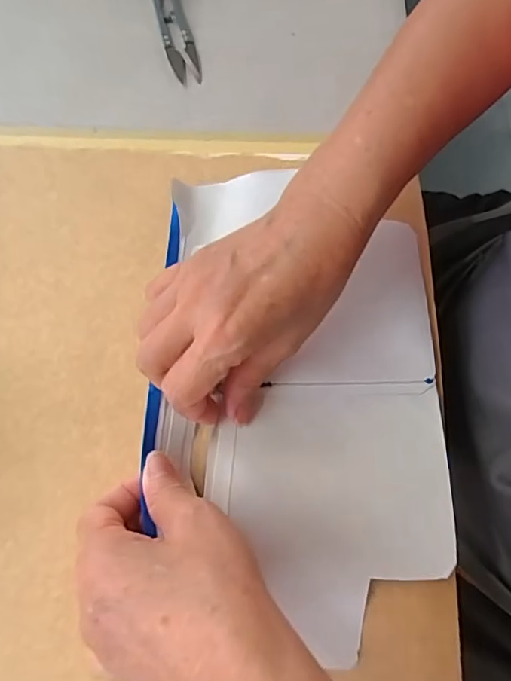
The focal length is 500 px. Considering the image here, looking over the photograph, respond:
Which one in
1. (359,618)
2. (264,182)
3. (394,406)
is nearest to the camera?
(359,618)

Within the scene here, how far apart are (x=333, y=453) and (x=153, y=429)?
0.341ft

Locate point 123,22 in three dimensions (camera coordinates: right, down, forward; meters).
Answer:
(-0.100, -0.244, 0.377)

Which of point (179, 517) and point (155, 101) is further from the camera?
point (155, 101)

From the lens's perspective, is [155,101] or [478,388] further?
[155,101]

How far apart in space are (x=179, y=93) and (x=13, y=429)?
260 mm

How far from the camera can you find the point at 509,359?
0.283 m

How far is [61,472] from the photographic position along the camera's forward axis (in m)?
0.302

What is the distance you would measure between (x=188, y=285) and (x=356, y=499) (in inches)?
5.90

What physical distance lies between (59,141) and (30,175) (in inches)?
1.28

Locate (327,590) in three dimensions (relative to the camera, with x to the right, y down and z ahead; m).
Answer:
(0.039, 0.129, 0.271)

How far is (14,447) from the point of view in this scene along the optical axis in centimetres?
30.7

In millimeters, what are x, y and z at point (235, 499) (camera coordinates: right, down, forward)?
(-10, 86, 285)

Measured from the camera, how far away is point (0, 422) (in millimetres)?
311

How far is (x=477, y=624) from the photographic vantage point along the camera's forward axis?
14.31 inches

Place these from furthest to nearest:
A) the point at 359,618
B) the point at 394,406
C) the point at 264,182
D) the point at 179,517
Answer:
the point at 264,182, the point at 394,406, the point at 359,618, the point at 179,517

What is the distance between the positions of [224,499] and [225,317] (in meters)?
0.108

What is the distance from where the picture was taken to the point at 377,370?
304mm

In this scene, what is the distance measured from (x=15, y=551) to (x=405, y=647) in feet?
0.709

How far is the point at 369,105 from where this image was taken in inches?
10.37

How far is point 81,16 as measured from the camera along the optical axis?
378 mm

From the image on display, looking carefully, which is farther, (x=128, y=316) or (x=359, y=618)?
(x=128, y=316)

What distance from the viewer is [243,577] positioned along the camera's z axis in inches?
8.10
